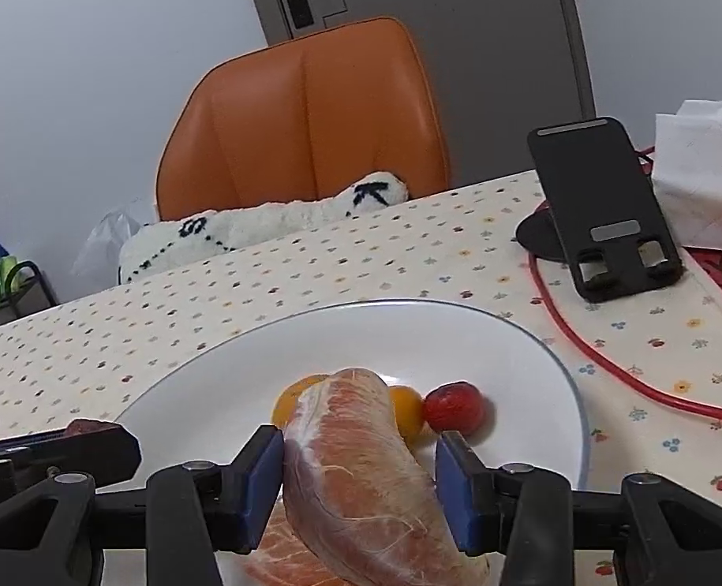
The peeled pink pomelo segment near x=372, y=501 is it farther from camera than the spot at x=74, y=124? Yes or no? No
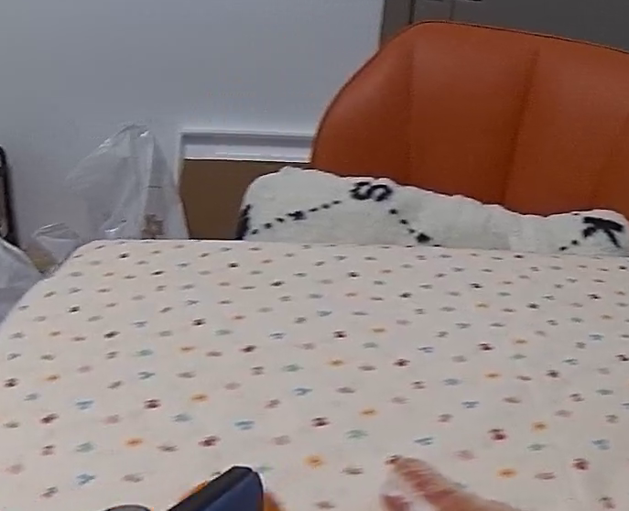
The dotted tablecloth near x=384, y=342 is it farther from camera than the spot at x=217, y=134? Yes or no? No
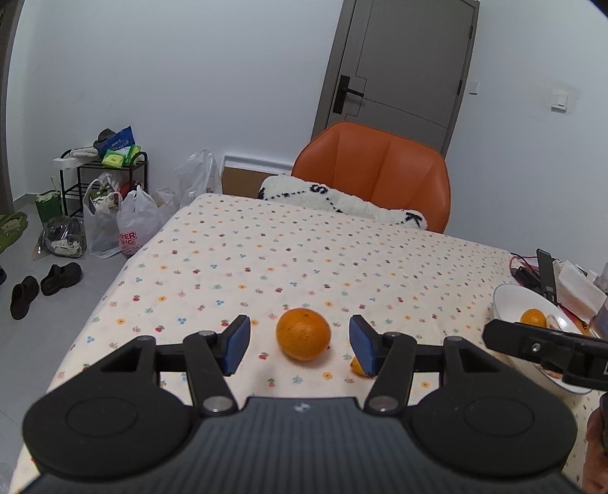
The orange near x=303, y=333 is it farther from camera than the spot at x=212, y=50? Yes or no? No
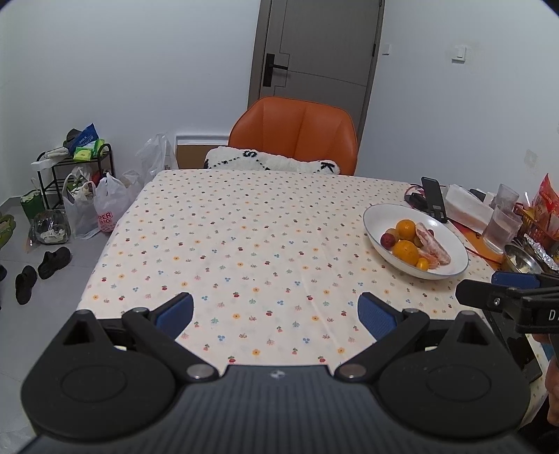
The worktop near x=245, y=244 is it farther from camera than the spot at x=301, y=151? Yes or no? No
